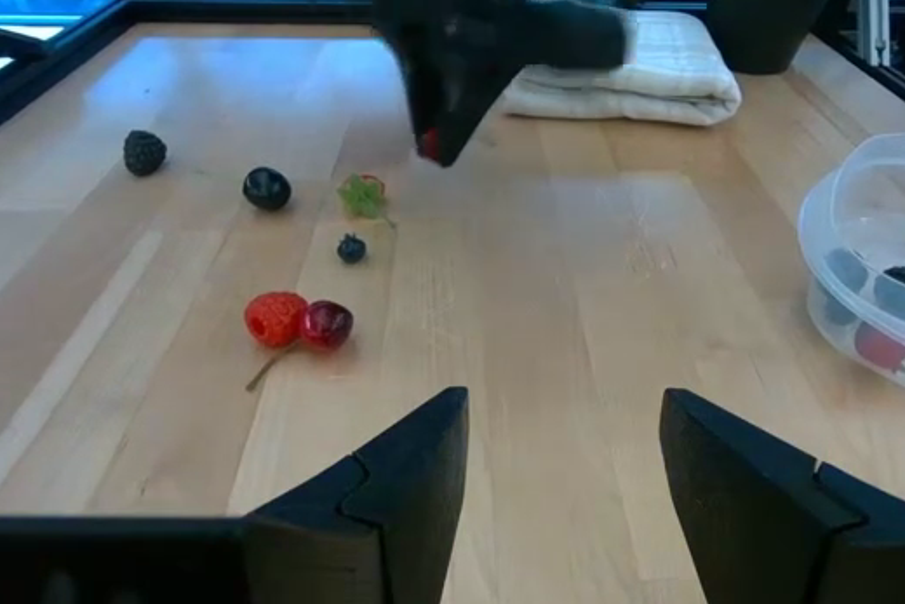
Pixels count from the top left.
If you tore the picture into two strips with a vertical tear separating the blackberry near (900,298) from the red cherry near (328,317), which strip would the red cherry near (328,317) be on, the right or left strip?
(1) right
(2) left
2
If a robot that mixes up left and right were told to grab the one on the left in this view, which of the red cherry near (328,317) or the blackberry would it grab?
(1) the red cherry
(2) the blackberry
2
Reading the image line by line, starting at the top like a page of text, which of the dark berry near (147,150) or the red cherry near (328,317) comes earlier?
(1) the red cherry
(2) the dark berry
2
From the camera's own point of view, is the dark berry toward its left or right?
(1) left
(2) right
1
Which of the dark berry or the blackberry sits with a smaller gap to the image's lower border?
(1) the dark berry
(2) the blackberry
2
